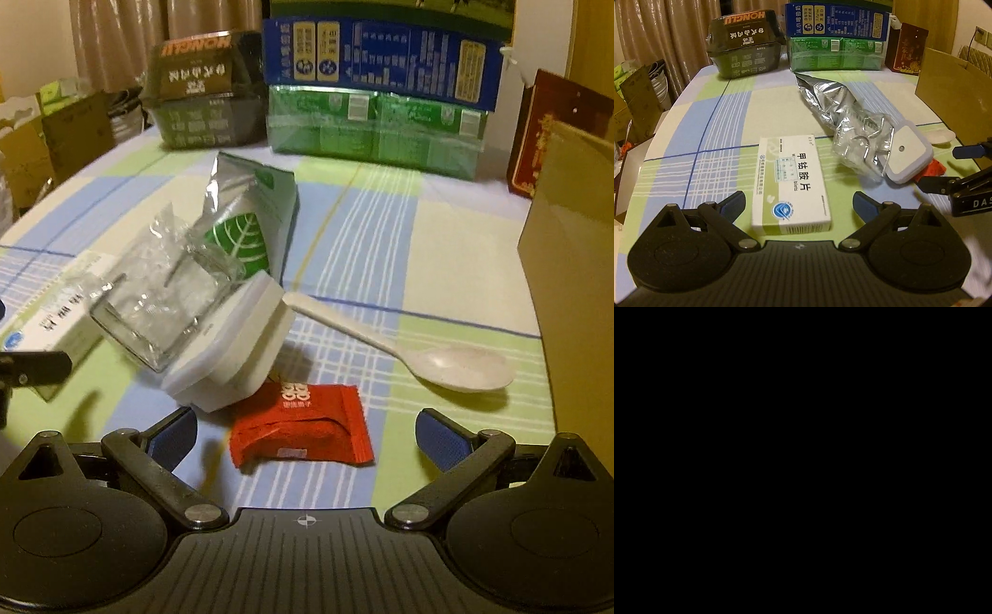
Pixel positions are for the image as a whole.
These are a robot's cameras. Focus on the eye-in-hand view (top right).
the medicine box @ (791,184) breadth (inches):
2.7
more distant of the medicine box @ (791,184) / the table @ (720,132):
table
